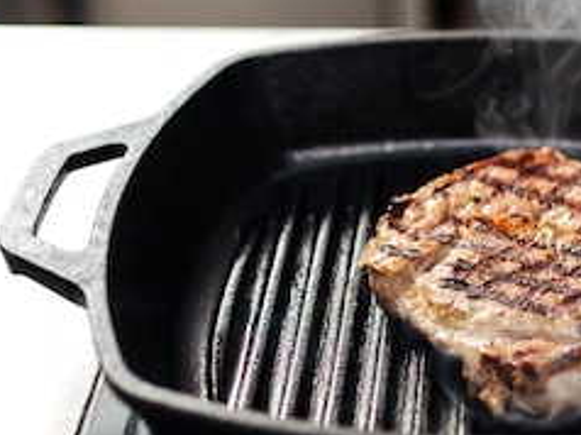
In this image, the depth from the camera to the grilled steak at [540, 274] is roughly 83 centimeters.
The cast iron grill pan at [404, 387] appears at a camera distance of 80 centimeters.
